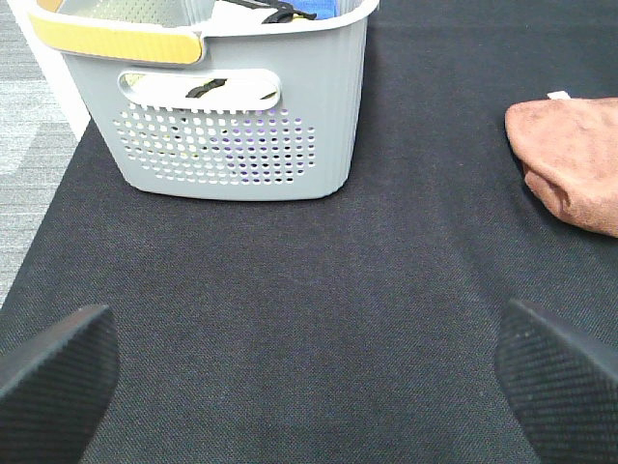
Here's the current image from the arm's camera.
Q: Has the spot at column 45, row 319 got more than 80 cm of space between it and the camera? Answer in JSON.
A: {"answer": false}
Q: Has the spot at column 465, row 113 got more than 24 cm of space between it and the camera? Answer in JSON.
A: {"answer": true}
Q: Has the spot at column 37, row 179 got more than 70 cm of space between it and the camera? Answer in JSON.
A: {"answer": true}
Q: Has the spot at column 577, row 97 got more than 40 cm of space between it and the camera? Answer in JSON.
A: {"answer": true}
Q: Has the spot at column 515, row 369 got more than 7.6 cm of space between it and the camera? Answer in JSON.
A: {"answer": true}
Q: Has the spot at column 518, row 73 got more than 30 cm of space between it and the camera? Answer in JSON.
A: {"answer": true}
